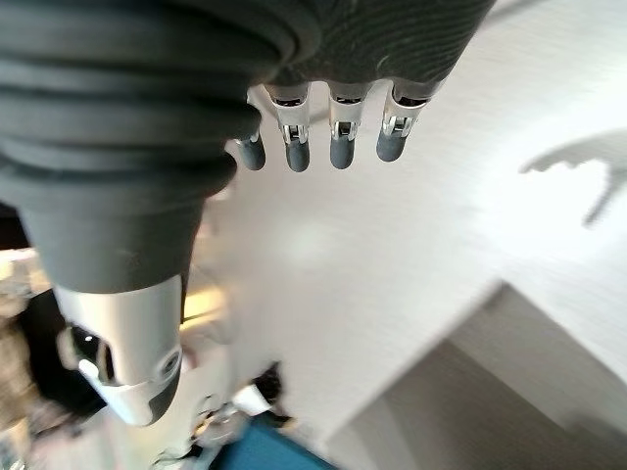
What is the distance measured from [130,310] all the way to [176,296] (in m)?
0.015

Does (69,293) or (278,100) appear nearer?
(69,293)

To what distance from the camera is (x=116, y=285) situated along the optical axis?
7.7 centimetres

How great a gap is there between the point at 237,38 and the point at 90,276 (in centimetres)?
6.1

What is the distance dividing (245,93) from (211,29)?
0.014 metres

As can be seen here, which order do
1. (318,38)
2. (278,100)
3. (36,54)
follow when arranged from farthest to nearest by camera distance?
(278,100) → (318,38) → (36,54)

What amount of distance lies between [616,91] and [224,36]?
322 millimetres

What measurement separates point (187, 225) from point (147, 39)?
36 mm

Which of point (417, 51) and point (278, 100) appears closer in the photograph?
point (417, 51)

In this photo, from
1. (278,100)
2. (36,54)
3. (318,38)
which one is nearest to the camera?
(36,54)

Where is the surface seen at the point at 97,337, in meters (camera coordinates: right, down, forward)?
(-0.064, 0.028, 0.099)

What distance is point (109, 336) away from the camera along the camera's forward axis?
0.322ft

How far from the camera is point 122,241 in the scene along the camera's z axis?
66 millimetres

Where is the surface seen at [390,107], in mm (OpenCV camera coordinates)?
(38, -59, 132)

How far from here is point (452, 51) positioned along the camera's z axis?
8.1 centimetres

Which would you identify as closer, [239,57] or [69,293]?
[239,57]

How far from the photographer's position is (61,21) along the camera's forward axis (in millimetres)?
40

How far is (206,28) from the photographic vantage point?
0.165 feet

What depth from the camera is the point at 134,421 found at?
0.445 feet

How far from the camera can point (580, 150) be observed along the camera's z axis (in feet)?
0.820

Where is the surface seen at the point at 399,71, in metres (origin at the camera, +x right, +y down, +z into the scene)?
(0.027, -0.048, 0.085)

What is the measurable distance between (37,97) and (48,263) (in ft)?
0.135

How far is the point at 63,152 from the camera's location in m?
0.054
